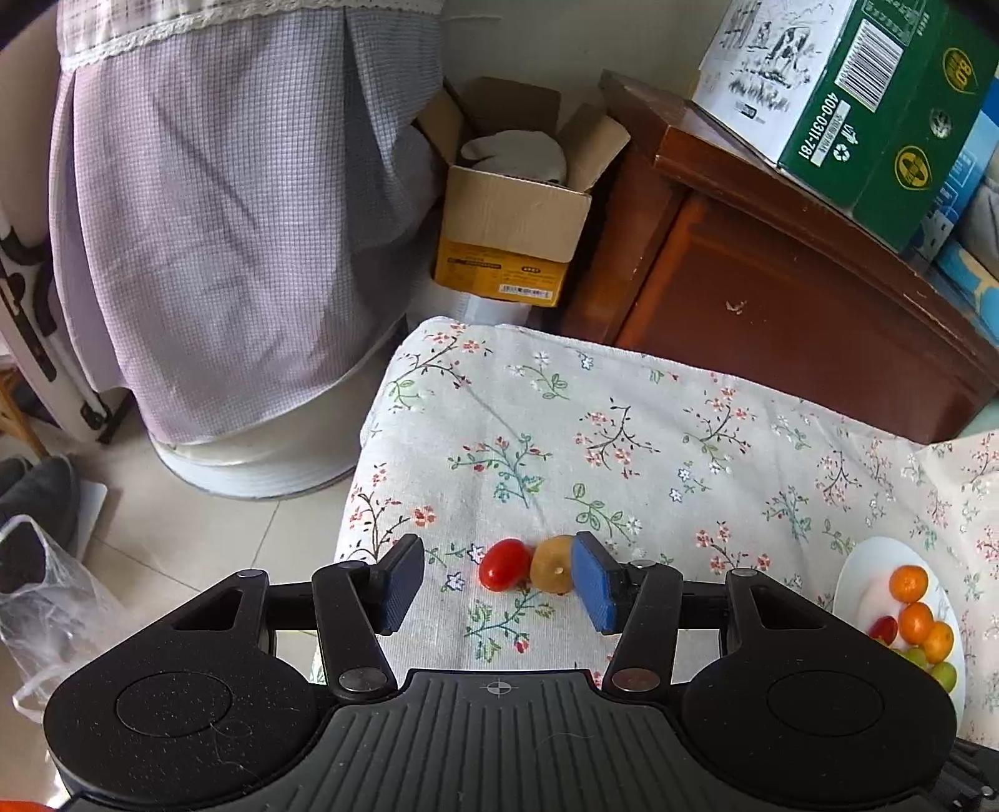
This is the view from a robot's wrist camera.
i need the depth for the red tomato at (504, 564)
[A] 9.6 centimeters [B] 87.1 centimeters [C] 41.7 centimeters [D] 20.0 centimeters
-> D
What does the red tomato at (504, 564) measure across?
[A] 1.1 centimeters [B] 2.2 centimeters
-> B
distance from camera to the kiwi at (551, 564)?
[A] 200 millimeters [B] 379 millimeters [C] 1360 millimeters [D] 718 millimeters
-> A
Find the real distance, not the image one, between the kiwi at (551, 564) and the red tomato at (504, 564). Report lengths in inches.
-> 0.8 inches
